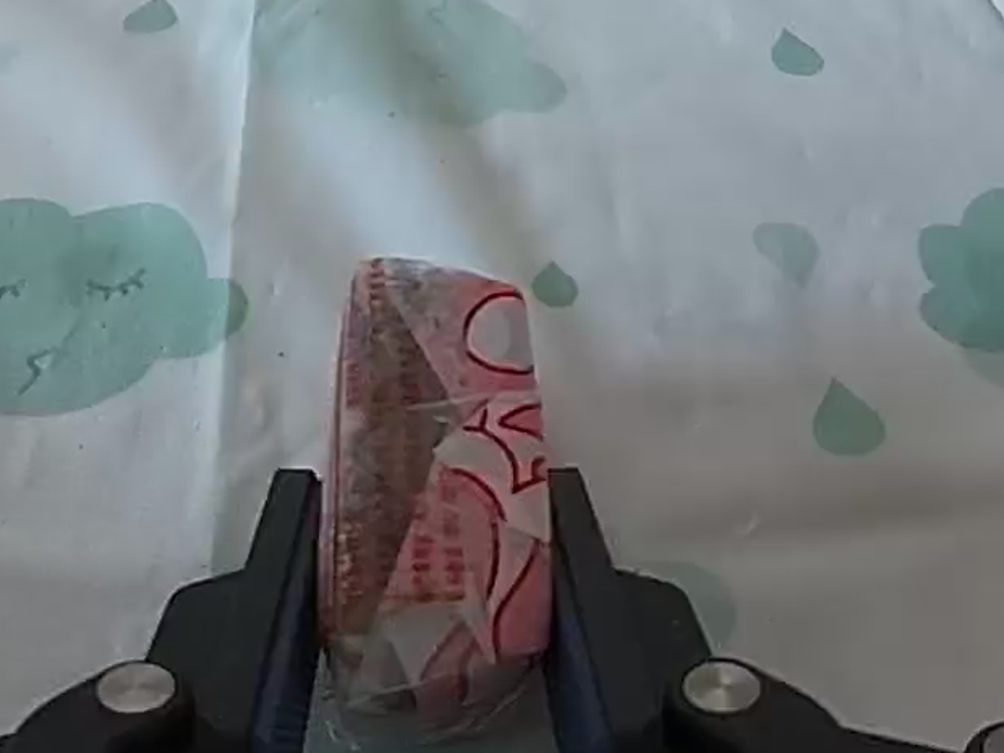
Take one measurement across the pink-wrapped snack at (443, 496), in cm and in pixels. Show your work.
Actual size ≈ 2.3 cm
Opposite edges: (326, 496), (548, 496)
Size in the image = 548 − 326 = 222 px
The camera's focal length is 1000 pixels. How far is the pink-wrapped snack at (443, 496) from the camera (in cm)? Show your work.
Distance = focal length × actual size / size in the image = 1000 × 2.3 / 222 = 10.4 cm
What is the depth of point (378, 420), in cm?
10.4
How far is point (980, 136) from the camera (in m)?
0.178
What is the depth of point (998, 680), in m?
0.110
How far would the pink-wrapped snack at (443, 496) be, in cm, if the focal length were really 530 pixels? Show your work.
Distance = focal length × actual size / size in the image = 530 × 2.3 / 222 = 5.5 cm
